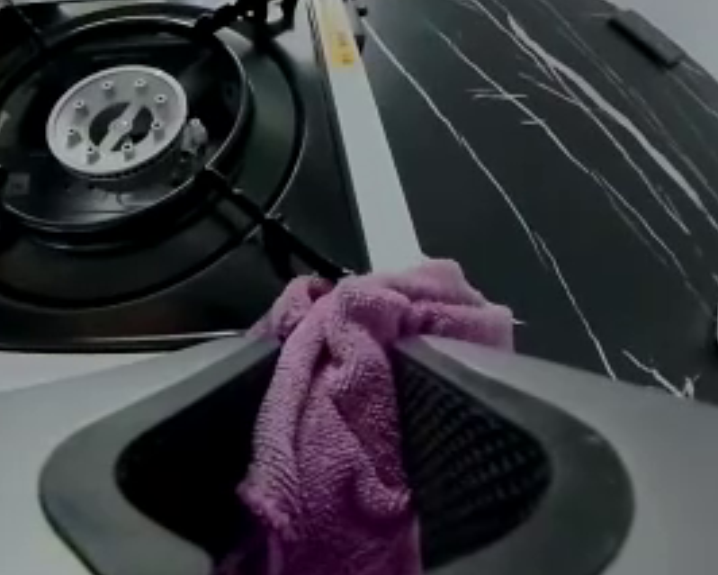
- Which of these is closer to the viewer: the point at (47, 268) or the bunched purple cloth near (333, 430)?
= bunched purple cloth near (333, 430)
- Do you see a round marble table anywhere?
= Yes
